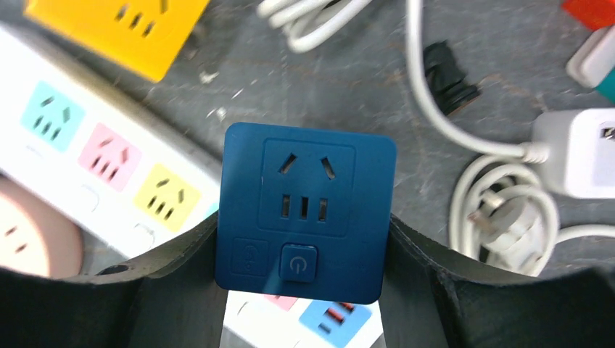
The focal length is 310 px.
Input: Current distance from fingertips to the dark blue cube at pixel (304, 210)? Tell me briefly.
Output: About 44 millimeters.
